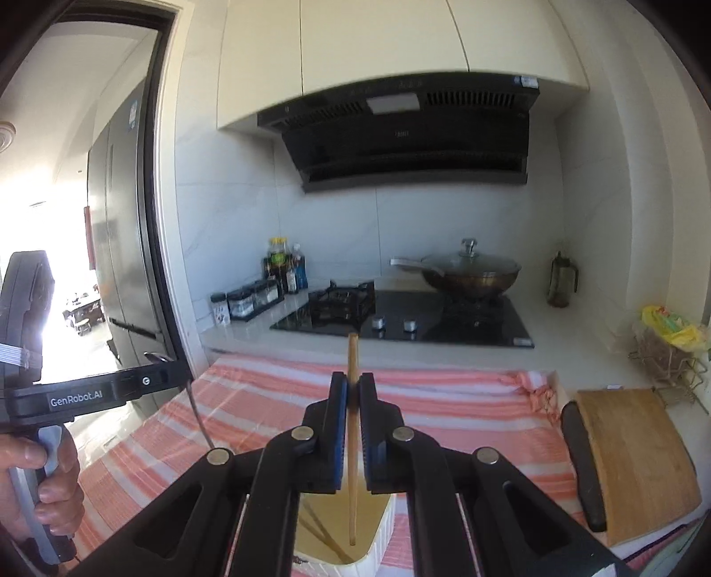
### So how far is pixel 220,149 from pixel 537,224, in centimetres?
125.3

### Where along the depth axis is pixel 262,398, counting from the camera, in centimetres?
57.2

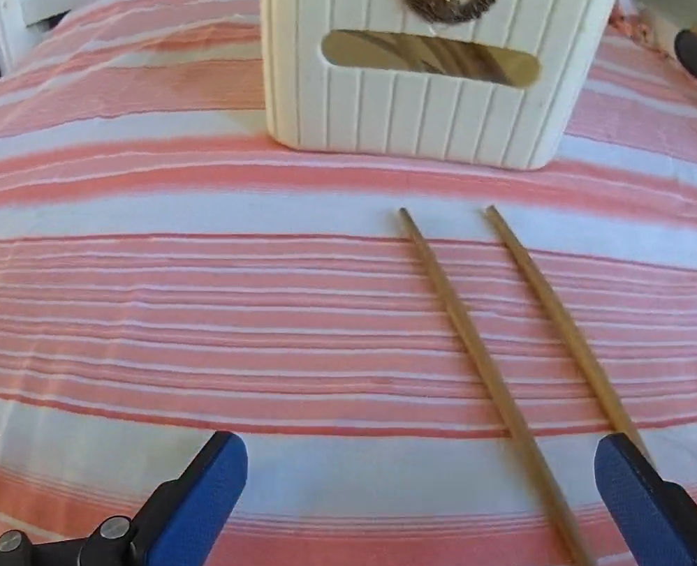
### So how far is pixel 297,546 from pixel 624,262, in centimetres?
18.1

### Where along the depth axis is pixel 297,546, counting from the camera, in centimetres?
10.4

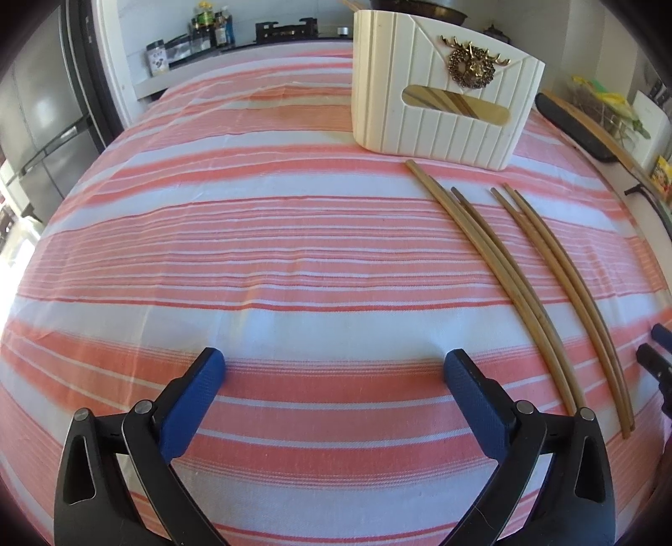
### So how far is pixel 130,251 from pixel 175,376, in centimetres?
10.4

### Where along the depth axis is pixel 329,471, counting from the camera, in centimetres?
8.3

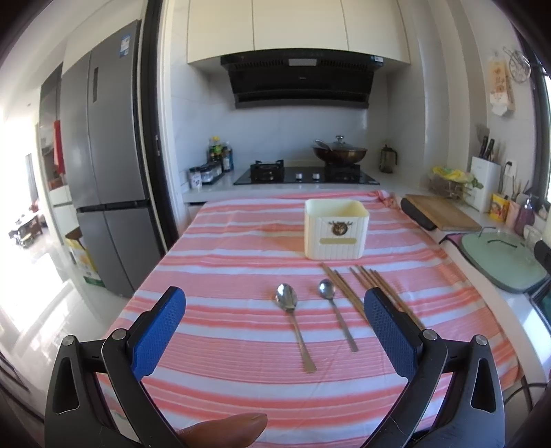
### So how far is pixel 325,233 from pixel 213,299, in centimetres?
30.6

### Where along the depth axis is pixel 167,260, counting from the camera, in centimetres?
57.0

